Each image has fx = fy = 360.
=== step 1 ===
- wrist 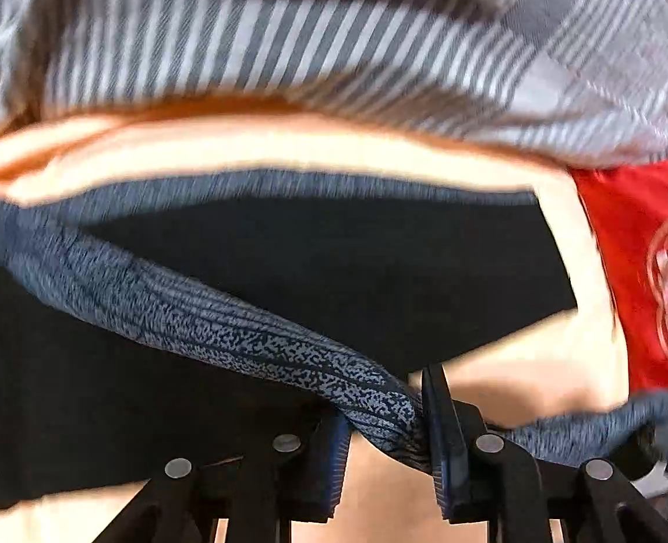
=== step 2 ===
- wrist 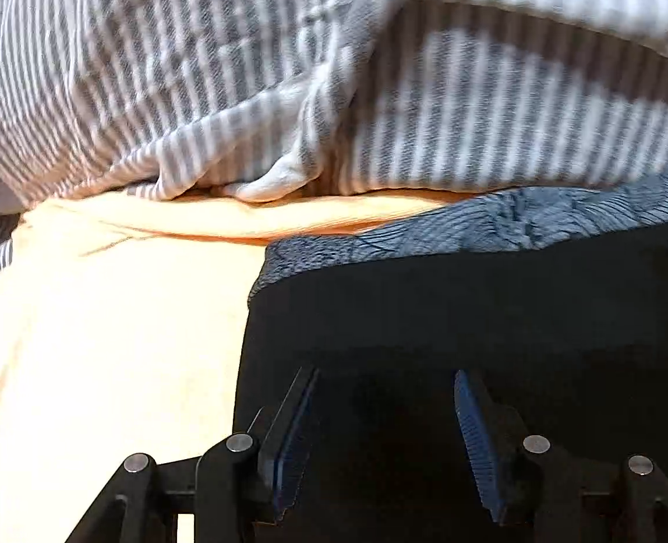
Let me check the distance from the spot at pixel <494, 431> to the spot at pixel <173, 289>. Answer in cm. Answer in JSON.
{"estimate_cm": 25.3}
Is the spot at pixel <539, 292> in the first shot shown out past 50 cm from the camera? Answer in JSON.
{"estimate": false}
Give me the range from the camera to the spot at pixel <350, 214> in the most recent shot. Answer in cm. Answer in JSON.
{"estimate_cm": 23.8}
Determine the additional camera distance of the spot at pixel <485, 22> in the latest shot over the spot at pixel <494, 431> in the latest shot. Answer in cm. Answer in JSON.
{"estimate_cm": 5.4}
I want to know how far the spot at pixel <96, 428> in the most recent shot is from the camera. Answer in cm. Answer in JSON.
{"estimate_cm": 22.0}
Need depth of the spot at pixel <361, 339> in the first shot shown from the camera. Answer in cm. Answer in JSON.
{"estimate_cm": 22.9}
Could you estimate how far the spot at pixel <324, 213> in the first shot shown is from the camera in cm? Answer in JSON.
{"estimate_cm": 24.3}
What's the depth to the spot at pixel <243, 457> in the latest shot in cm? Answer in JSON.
{"estimate_cm": 7.6}
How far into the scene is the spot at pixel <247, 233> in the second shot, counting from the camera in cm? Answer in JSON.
{"estimate_cm": 26.0}
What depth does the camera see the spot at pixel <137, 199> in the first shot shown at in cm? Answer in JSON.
{"estimate_cm": 20.7}
